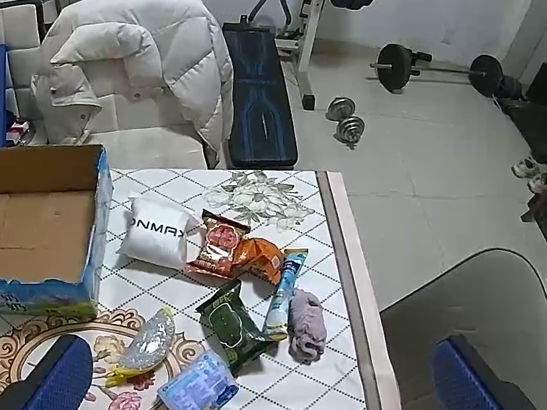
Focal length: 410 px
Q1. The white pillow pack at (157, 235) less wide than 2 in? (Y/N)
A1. N.

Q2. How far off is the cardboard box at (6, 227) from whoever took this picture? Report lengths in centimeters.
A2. The depth is 62.4 cm.

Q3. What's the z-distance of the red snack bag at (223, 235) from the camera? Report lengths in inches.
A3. Approximately 25.4 in.

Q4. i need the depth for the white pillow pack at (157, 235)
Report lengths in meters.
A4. Somewhere near 0.608 m.

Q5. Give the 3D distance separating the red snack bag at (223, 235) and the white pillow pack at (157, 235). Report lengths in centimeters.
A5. approx 10.6 cm

